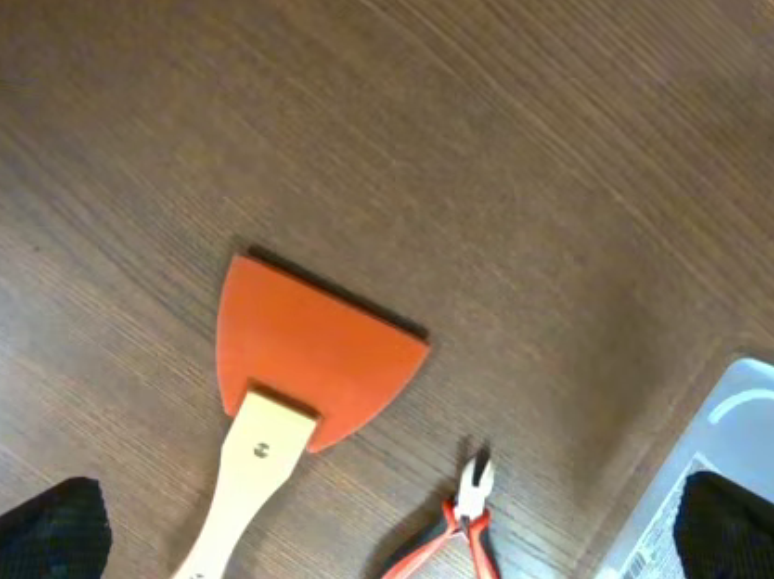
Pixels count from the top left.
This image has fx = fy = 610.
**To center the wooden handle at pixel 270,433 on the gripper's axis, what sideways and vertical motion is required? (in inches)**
Left 2.3 inches, down 4.2 inches.

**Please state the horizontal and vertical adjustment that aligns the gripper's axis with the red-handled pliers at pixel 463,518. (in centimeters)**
Right 3.3 centimeters, down 15.7 centimeters.

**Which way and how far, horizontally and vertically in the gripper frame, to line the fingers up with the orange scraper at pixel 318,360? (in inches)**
Left 1.4 inches, down 3.0 inches.

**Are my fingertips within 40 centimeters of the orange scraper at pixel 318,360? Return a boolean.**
True

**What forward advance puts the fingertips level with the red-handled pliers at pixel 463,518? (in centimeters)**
14.6 centimeters.

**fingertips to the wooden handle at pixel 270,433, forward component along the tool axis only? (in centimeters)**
14.8 centimeters.

